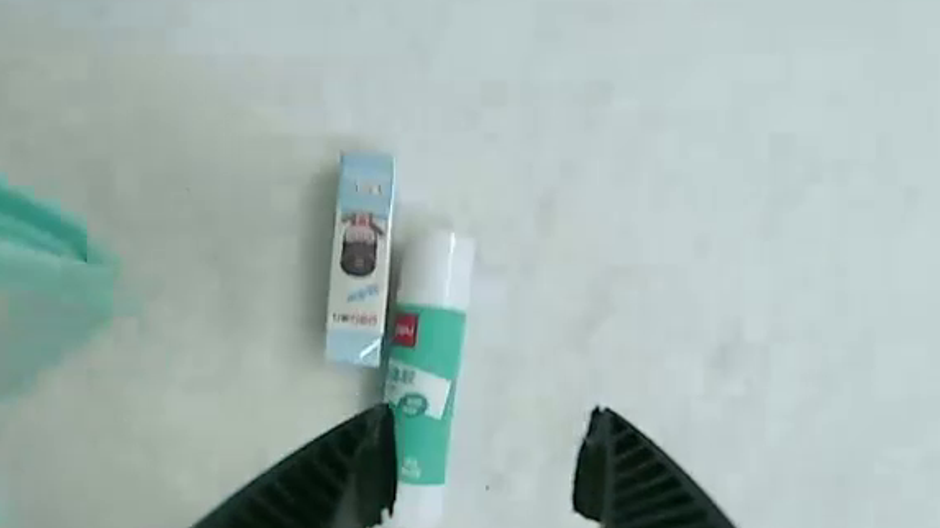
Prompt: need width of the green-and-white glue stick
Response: 2.0 cm

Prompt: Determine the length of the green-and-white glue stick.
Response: 8.9 cm

